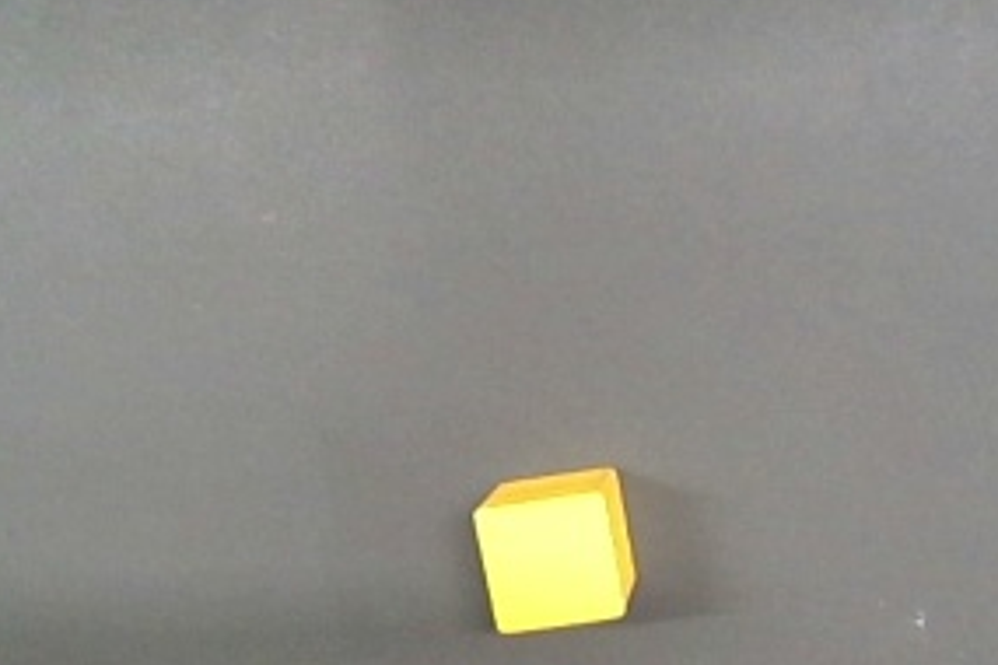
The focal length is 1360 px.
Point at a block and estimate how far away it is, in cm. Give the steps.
Pixel: (551, 530)
Endpoints: (484, 564), (629, 538)
Size in the image = √((629 - 484)² + (564 - 538)²) = 147 px
Real size ≈ 5.5 cm
Distance = focal length × real size / size in the image = 1360 × 5.5 / 147 = 50.9 cm
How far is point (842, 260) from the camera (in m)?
0.529
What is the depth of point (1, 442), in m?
0.573
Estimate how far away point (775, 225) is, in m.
0.528
